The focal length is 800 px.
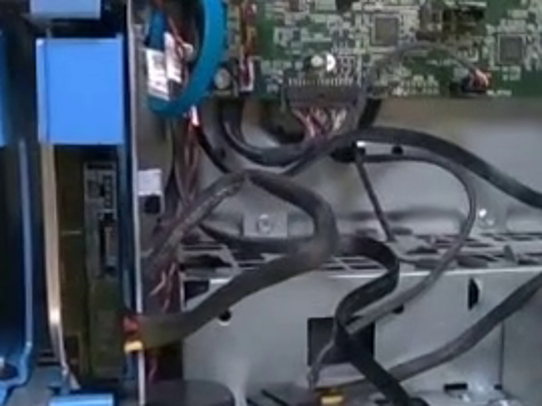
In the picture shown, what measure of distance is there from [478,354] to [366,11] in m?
0.154

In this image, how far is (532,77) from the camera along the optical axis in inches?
14.26

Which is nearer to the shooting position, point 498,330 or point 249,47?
point 498,330

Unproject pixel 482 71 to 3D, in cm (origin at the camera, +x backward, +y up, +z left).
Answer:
(-34.5, 5.6, -9.1)

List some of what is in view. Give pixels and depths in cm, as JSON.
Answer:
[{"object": "disk", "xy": [85, 210], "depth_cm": 20.8}]

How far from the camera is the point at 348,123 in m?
0.346

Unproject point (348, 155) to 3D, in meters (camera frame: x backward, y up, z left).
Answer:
(-0.347, 0.020, -0.033)

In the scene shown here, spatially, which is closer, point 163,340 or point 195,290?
point 163,340

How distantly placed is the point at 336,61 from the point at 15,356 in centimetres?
18.2

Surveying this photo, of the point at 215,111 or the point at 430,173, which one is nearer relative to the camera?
the point at 215,111

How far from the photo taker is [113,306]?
0.211 m

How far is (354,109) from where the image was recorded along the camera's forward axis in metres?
0.344

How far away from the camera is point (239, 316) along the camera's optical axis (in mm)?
270

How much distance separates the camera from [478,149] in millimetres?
375

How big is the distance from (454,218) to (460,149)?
3.2 centimetres

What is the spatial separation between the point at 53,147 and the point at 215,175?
147mm

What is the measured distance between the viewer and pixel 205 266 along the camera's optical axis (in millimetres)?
295

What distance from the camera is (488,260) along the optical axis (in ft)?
0.985
